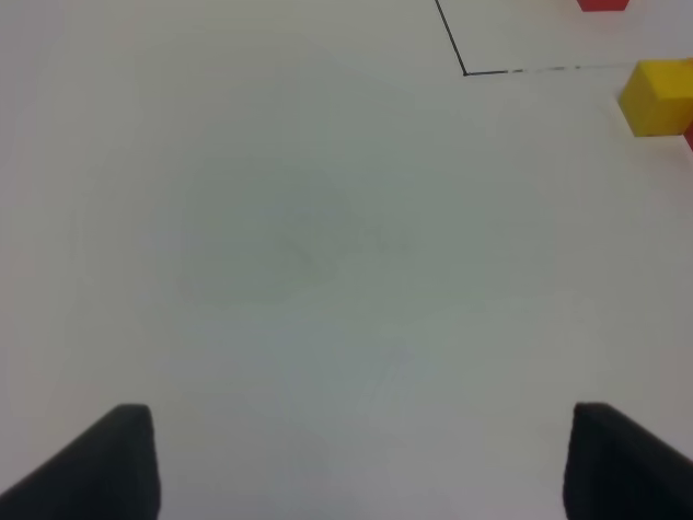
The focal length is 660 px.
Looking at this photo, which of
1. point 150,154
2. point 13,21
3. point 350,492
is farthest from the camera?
point 13,21

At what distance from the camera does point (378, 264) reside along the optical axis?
1.352 feet

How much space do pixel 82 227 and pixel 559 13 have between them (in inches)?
16.81

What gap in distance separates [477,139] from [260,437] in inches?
10.47

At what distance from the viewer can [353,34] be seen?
0.541 meters

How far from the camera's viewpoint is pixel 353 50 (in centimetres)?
52.9

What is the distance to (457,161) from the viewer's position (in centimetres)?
46.8

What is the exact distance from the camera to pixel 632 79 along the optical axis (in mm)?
494

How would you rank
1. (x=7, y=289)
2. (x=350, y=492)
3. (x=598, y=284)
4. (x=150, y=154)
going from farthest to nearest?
1. (x=150, y=154)
2. (x=598, y=284)
3. (x=7, y=289)
4. (x=350, y=492)

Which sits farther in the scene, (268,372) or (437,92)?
(437,92)

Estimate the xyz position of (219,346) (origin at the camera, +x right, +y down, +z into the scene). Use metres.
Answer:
(-0.071, 0.048, 0.372)

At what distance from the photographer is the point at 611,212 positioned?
450mm

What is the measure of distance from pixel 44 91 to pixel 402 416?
1.119 ft

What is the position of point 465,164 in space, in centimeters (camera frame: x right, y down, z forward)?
(8.4, -6.7, 46.7)

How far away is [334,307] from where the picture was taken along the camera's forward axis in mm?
392

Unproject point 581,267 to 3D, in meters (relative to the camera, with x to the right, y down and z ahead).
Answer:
(0.149, 0.005, 0.421)

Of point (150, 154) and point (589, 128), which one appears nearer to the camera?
point (150, 154)

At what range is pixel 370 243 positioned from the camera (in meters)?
0.421

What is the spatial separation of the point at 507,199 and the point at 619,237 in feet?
0.248

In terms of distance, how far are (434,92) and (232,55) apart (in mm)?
157

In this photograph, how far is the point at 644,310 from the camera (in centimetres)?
40.5

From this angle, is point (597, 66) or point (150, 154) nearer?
point (150, 154)

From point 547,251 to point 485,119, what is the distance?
0.401 feet
